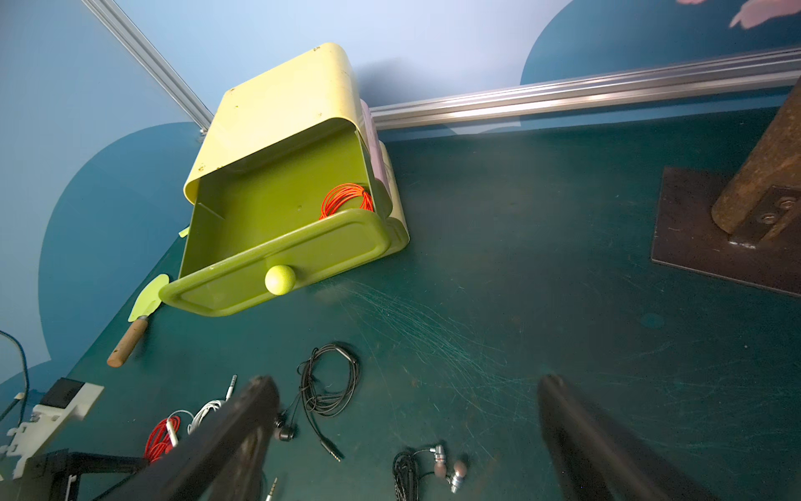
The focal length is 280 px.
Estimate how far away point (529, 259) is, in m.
0.370
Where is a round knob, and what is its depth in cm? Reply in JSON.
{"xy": [279, 279], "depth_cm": 23.4}
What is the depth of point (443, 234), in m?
0.437
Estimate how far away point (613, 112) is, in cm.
44.4
